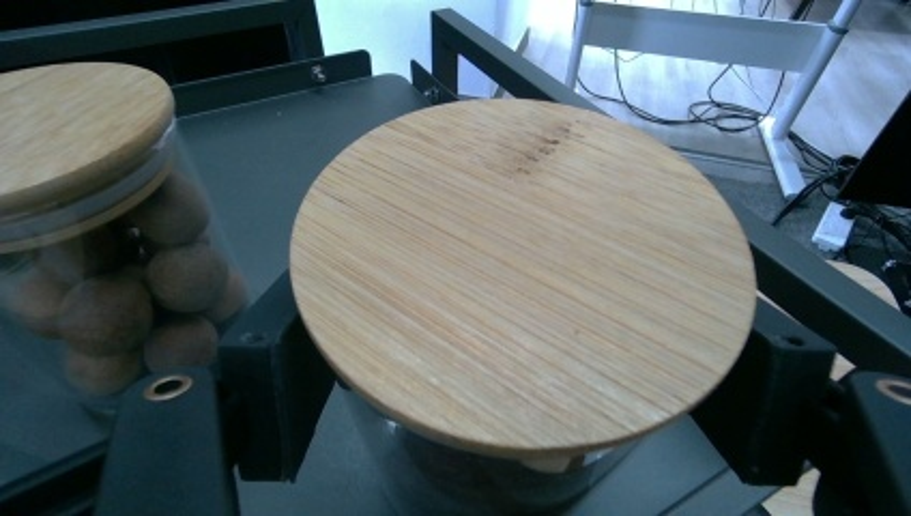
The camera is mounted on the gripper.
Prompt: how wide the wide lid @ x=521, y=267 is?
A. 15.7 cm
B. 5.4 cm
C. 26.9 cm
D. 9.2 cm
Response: B.

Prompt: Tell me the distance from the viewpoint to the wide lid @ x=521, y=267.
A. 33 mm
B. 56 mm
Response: B.

